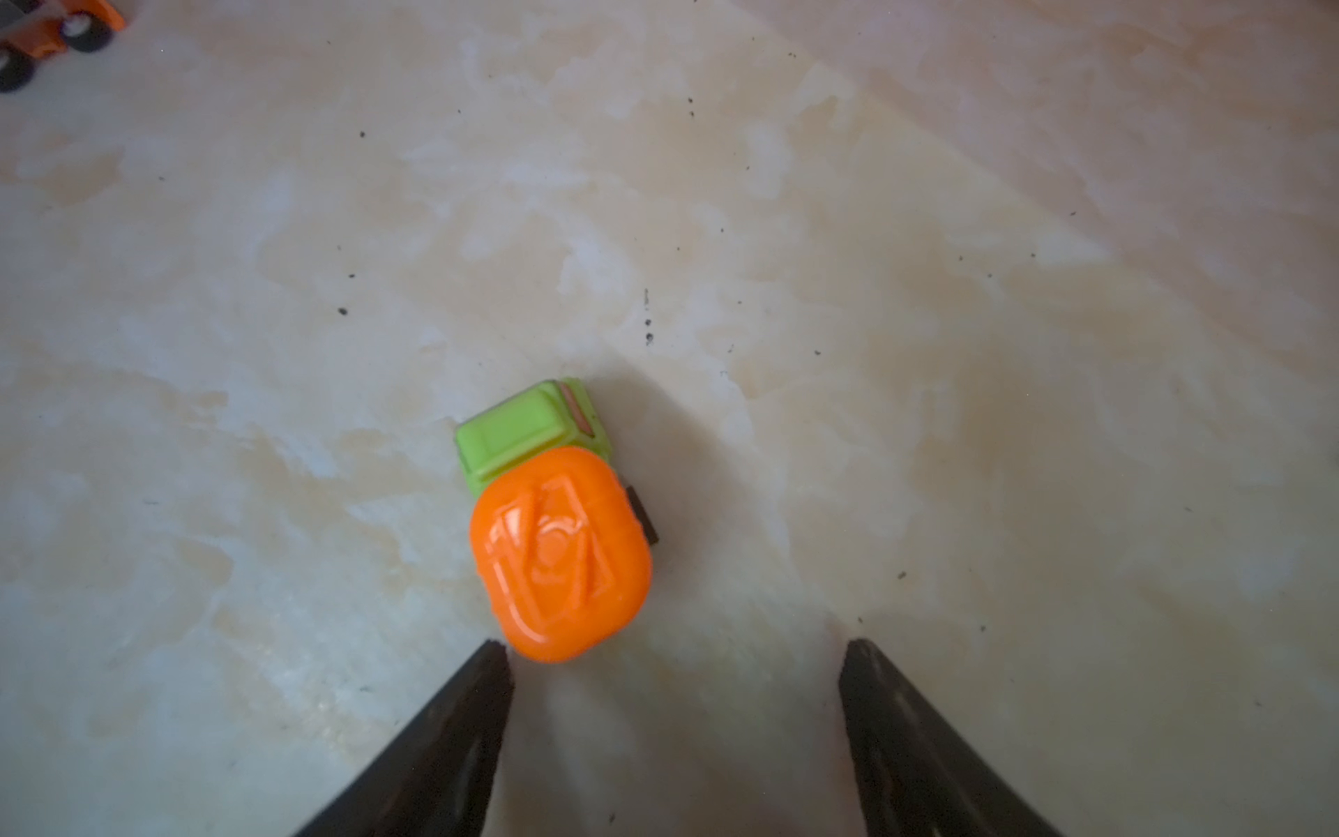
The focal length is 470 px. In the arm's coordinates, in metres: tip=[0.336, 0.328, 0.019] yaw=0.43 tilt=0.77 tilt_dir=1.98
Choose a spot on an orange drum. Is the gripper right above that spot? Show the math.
Orange drum: pixel (554, 522)
Where the gripper would land: (669, 658)
Offset right in the picture ≈ -0.018 m
Offset up in the picture ≈ 0.025 m
Picture right, in the arm's axes = (cos(yaw), sin(yaw)) = (cos(0.43), sin(0.43)) = (0.909, 0.417)
Picture up, in the arm's axes = (-sin(yaw), cos(yaw)) = (-0.417, 0.909)
Move = offset right × picture right + offset up × picture up = -0.018 × (0.909, 0.417) + 0.025 × (-0.417, 0.909) = (-0.027, 0.015) m
Goal = tip + move = (0.336, 0.328) + (-0.027, 0.015) = (0.309, 0.343) m
Length of the move = √((-0.027)² + 0.015²) = 0.031 m
Lined up (within 0.02 m)? 0.031 ≥ 0.02, so no
